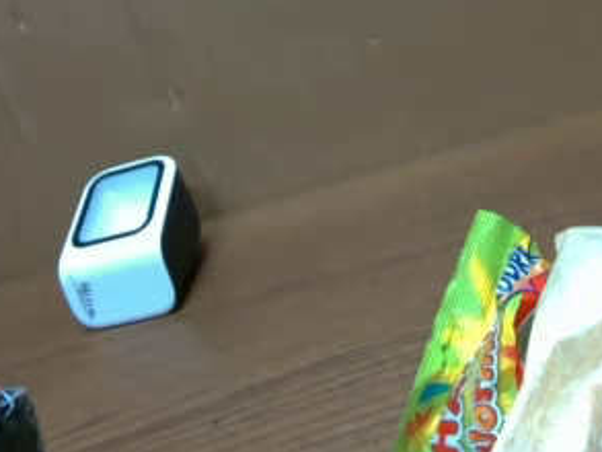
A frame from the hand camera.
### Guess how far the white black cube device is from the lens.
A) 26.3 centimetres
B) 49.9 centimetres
B)

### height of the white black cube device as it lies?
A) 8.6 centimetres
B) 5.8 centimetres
A)

